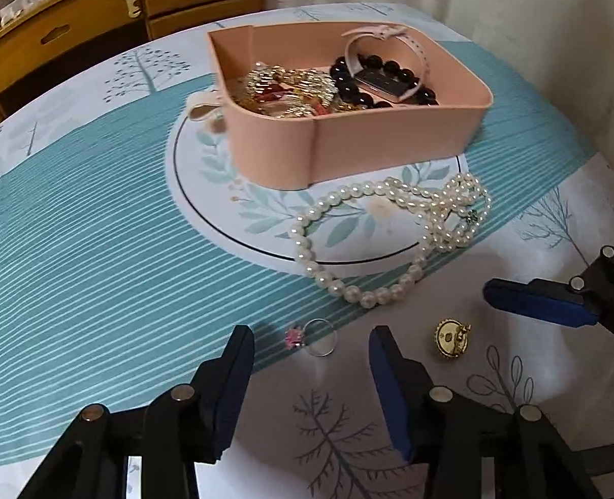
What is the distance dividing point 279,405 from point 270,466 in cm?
2.8

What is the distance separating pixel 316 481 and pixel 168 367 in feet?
0.261

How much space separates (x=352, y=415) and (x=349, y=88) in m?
0.203

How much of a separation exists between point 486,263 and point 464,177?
60mm

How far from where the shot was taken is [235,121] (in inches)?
5.47

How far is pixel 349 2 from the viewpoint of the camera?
1.680 ft

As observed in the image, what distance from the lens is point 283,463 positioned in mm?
106

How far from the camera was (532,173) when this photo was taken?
7.85 inches

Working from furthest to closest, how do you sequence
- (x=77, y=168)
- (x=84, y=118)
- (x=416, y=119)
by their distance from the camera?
(x=84, y=118) > (x=77, y=168) > (x=416, y=119)

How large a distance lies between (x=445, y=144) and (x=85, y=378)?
243 mm

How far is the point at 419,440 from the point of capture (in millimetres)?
63

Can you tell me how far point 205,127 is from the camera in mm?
194

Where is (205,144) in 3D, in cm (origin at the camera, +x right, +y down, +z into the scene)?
(-6.5, -6.7, 18.5)

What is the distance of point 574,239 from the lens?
0.564 ft

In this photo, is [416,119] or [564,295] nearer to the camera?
[564,295]

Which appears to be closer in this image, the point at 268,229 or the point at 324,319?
the point at 324,319

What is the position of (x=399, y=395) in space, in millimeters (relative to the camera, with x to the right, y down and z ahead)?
(26, 40, 78)

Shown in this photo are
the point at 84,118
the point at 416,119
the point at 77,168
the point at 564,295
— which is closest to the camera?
the point at 564,295

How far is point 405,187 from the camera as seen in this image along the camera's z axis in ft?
0.569

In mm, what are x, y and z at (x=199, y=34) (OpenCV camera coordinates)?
(-120, -241, 275)

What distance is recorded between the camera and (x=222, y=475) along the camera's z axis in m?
0.101

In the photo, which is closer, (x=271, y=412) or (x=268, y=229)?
(x=271, y=412)

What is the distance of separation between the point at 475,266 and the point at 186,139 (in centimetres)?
19.3
